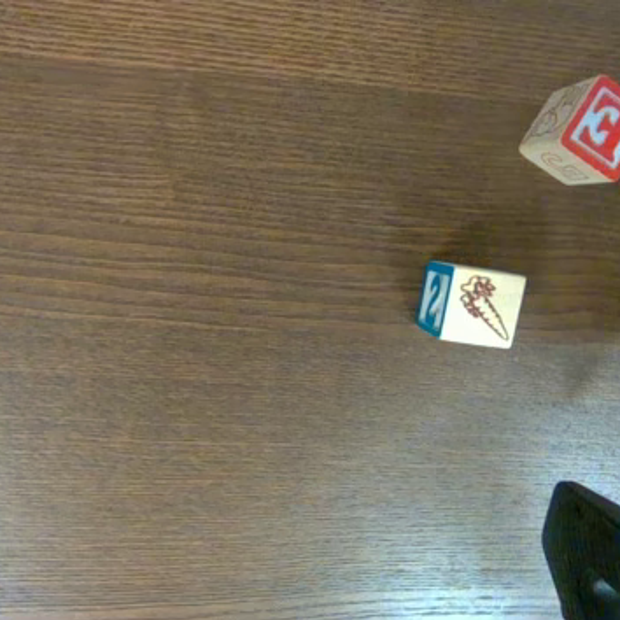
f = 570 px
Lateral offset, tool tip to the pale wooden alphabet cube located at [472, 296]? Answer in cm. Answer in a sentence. For the fingers to line up with the pale wooden alphabet cube located at [472, 296], the hand should shift 8.1 cm right.
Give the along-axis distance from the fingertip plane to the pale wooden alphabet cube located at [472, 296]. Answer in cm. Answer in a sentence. The pale wooden alphabet cube located at [472, 296] lies ahead of the gripper tips, along the gripper axis, by 13.4 cm.
